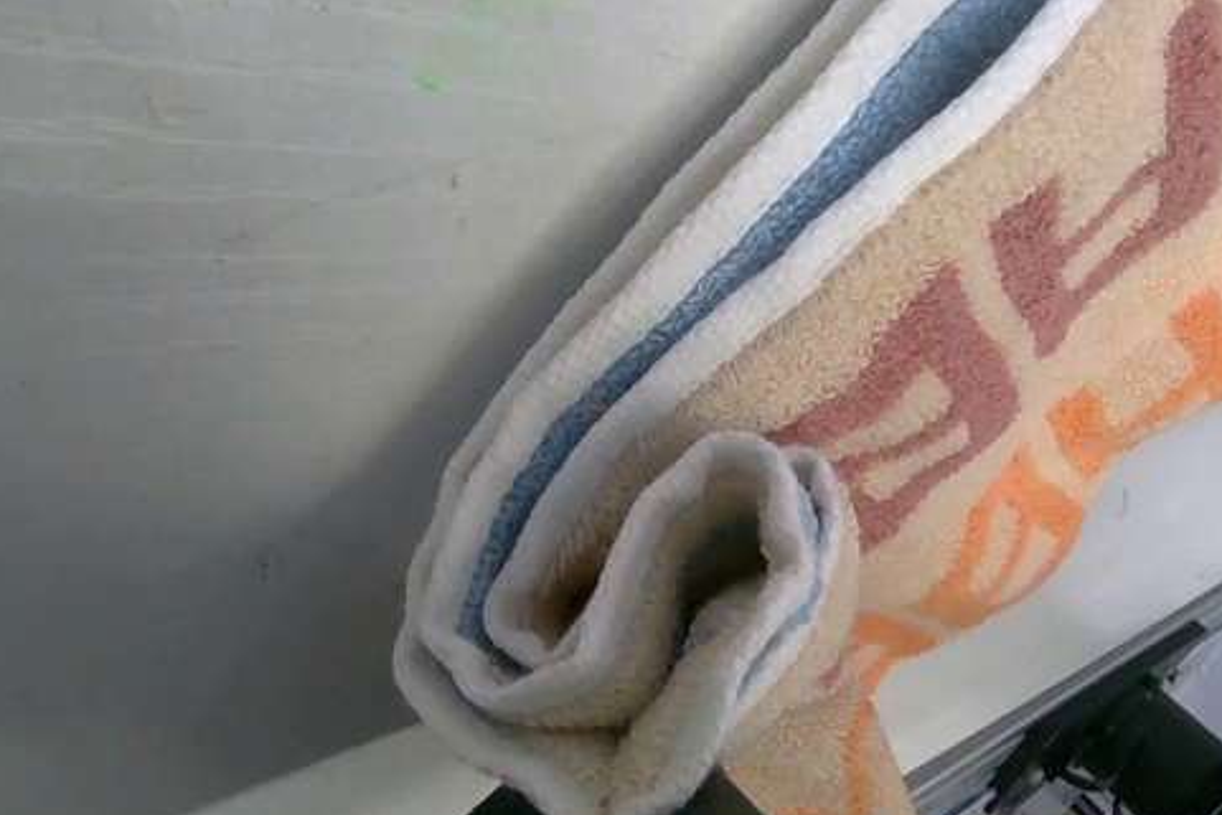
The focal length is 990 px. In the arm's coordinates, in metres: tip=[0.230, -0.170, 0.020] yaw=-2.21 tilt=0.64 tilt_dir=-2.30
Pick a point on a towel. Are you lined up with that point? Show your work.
Towel: pixel (1124, 153)
Spot straight below the gripper: (593, 640)
Gap right in the picture ≈ 0.071 m
Gap up in the picture ≈ 0.067 m
Picture right, in the arm's axes = (cos(yaw), sin(yaw)) = (cos(-2.21), sin(-2.21)) = (-0.597, -0.803)
Picture up, in the arm's axes = (-sin(yaw), cos(yaw)) = (0.803, -0.597)
Move = gap right * picture right + gap up * picture up = 0.071 * (-0.597, -0.803) + 0.067 * (0.803, -0.597) = (0.011, -0.097) m
New position = tip + move = (0.230, -0.170) + (0.011, -0.097) = (0.241, -0.267) m
Length of the move = sqrt(0.011^2 + (-0.097)^2) = 0.098 m
Lined up (within 0.02 m)? 0.098 >= 0.02, so no
